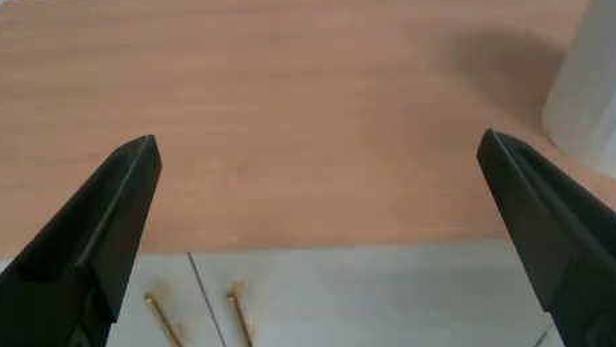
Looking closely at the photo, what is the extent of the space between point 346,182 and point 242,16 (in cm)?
39.7

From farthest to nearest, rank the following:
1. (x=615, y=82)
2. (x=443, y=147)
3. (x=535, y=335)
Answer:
(x=535, y=335) > (x=443, y=147) > (x=615, y=82)

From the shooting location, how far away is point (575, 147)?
1.373 feet

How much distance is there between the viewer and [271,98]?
0.52m

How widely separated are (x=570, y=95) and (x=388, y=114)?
177mm

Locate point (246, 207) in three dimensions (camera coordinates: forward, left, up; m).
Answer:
(0.402, 0.059, -0.032)

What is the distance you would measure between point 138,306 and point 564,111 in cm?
47.3

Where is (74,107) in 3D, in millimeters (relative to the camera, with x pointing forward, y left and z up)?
(523, 295, 83)

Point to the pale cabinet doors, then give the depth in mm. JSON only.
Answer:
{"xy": [399, 320], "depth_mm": 513}

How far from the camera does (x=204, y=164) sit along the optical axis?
0.44 meters

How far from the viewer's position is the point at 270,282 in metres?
0.42

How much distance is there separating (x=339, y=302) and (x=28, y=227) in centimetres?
31.7

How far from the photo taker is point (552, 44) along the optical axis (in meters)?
0.59

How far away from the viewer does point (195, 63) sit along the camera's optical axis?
0.59 m

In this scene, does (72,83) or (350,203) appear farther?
(72,83)

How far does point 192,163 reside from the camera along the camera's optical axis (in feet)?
1.46

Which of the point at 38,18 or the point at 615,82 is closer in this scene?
the point at 615,82

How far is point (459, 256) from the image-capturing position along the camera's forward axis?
0.40 m
